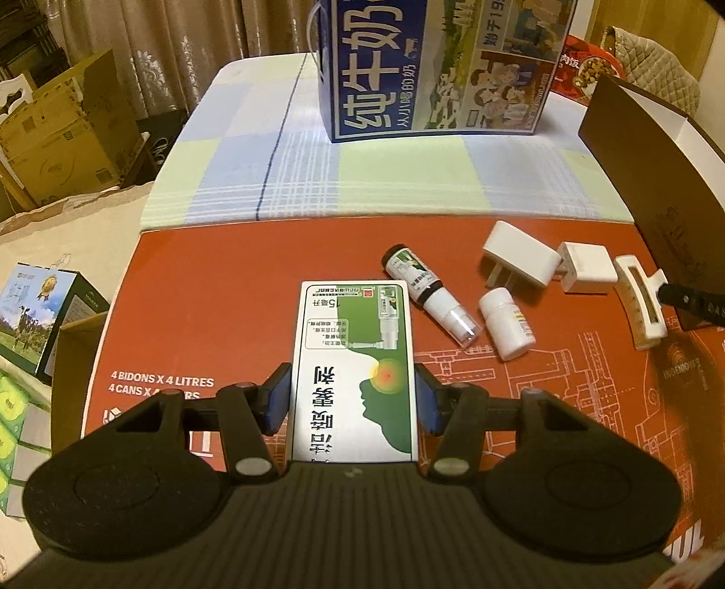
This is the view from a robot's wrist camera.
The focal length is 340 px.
From where this photo was taken, how far away is pixel x=298, y=449 (metres)? A rough figure will do. 0.12 m.
Pixel x=238, y=182 and the spray bottle near x=428, y=295: which is further from the camera? Pixel x=238, y=182.
Give the depth of the white hair clip near x=641, y=301 relative to the camera. (in metres) A rough figure will do. 0.21 m.
What's the distance to the green-and-white medicine carton near x=354, y=367 from the camera position (metres)? A rough figure will do. 0.14 m.
The red cardboard sheet near x=218, y=290 and the small white pill bottle near x=505, y=324: which one is nearer to the camera? The small white pill bottle.
If I'm looking through this camera, how far away is pixel x=388, y=10 (metres)? A rough figure will do. 0.23 m.
How far apart are pixel x=495, y=218 and pixel x=508, y=444 in real space, point to point (metres)? A rough figure will do. 0.20 m.
